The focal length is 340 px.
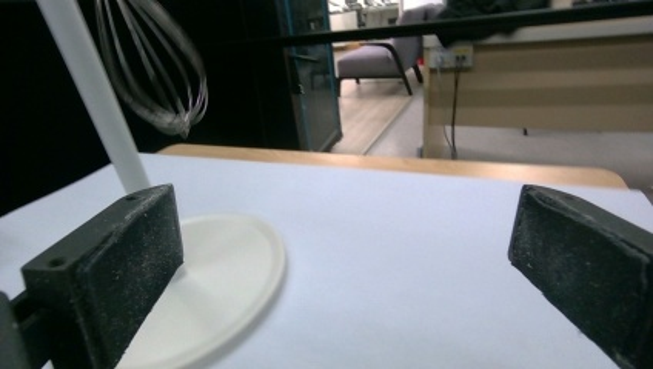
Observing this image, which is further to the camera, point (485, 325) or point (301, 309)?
point (301, 309)

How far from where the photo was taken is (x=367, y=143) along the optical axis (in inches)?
90.32

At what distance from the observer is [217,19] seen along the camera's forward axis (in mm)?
1316

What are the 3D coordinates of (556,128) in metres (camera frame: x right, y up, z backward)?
(0.930, 0.225, -1.339)

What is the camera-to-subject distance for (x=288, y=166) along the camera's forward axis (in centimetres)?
52.3

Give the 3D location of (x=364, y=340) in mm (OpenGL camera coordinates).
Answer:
(27, -112, -239)

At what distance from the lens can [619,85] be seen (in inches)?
46.68

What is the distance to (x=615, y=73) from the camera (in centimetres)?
117.4

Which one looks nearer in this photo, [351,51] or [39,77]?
[39,77]

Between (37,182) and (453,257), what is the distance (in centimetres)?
119.8

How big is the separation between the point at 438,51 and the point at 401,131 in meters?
1.064

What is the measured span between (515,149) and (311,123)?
1192mm

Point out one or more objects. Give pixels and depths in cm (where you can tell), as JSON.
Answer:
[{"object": "whisk", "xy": [154, 69]}, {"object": "pole", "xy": [96, 93], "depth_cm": 22.2}]

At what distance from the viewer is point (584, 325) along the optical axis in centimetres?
7.0

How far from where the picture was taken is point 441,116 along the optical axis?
1.511 metres

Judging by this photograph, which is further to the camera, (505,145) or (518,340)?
(505,145)

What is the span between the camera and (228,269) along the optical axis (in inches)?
12.22

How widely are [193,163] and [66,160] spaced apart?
754mm
